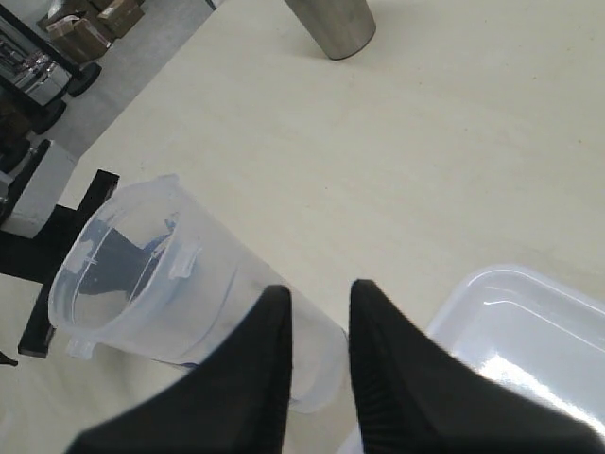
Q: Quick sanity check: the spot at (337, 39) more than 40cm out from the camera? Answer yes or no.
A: Yes.
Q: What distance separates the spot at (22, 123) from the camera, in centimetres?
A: 297.5cm.
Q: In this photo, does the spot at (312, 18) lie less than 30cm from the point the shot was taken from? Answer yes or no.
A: No.
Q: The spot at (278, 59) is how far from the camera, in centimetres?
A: 57.7cm.
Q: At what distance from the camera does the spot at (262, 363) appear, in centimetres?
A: 7.7cm.
